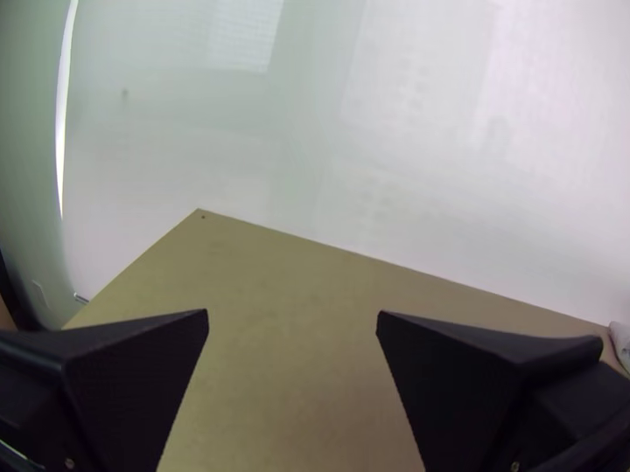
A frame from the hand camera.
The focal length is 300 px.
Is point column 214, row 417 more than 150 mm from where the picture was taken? Yes
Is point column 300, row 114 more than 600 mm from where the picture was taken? No
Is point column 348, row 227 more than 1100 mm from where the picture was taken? No
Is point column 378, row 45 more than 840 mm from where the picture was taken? No
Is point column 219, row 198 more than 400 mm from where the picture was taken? Yes
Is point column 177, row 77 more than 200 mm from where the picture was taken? Yes
